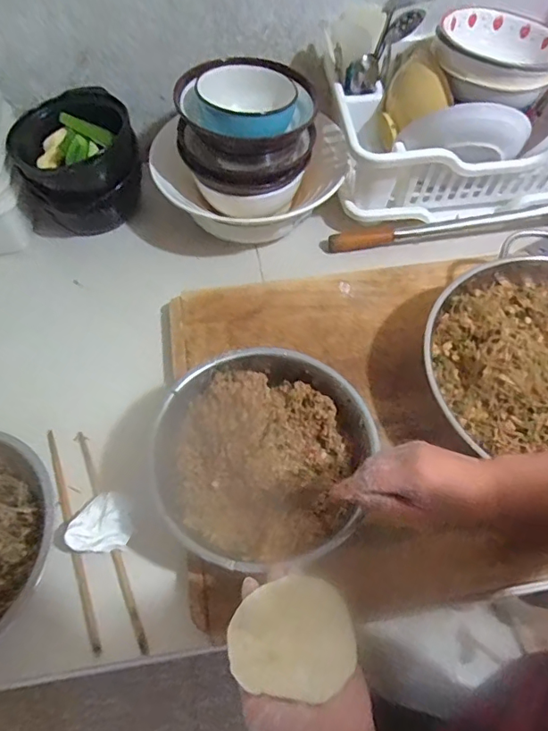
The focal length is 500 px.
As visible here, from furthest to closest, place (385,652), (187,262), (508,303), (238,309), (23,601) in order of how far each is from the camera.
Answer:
(385,652) > (187,262) > (238,309) > (508,303) > (23,601)

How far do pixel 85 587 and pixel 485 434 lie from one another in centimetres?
45.7

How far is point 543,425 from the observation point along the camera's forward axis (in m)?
0.531

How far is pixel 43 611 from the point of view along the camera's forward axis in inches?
20.25

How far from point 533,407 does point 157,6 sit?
0.767 m

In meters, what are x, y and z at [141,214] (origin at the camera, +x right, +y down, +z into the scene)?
(-0.224, -0.254, 0.851)

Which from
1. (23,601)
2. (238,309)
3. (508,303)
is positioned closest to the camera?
(23,601)

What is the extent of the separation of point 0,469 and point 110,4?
2.227ft

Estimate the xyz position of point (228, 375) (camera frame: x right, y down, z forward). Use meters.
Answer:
(-0.052, 0.012, 0.584)

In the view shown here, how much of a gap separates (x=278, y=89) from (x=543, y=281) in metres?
0.459

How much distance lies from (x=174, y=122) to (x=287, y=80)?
18.3 cm

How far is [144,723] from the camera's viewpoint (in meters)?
1.108

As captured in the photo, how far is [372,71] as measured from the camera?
79.9 cm

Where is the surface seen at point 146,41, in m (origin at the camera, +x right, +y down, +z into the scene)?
(-0.200, -0.510, 0.794)

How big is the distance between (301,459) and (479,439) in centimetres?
19.1

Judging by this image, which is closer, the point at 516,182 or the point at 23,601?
the point at 23,601

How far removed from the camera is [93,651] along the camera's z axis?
50.7 cm

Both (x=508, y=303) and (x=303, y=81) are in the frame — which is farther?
(x=303, y=81)

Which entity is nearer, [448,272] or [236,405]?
[236,405]

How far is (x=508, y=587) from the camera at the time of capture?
53.6 centimetres

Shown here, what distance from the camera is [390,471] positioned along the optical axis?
1.324 feet

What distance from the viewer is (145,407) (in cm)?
65.3

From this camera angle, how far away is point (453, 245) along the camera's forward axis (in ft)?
2.674
